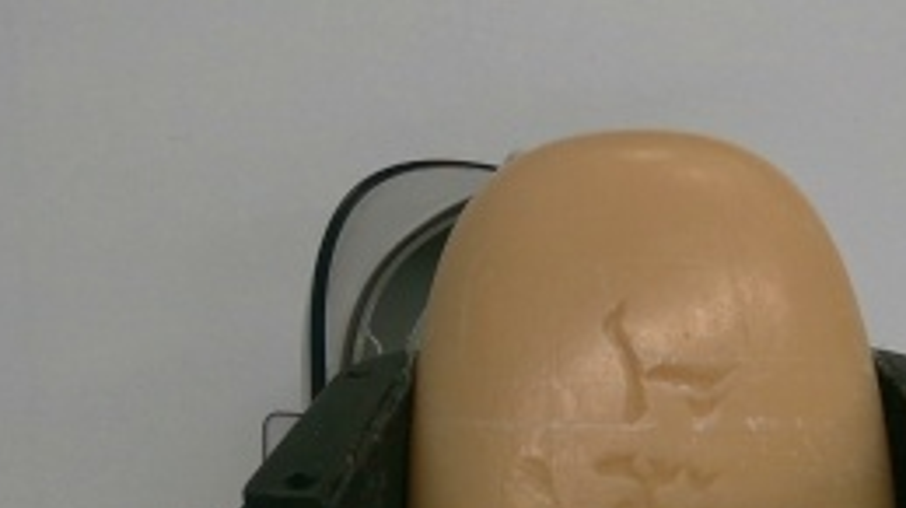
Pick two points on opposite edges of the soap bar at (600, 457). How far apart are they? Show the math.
Actual size ~ 5.1 cm
Edges: (414, 457), (886, 457)
Size in pixels = 886 - 414 = 472 px
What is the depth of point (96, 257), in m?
0.182
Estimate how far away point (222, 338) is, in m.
0.174
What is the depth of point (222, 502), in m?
0.157
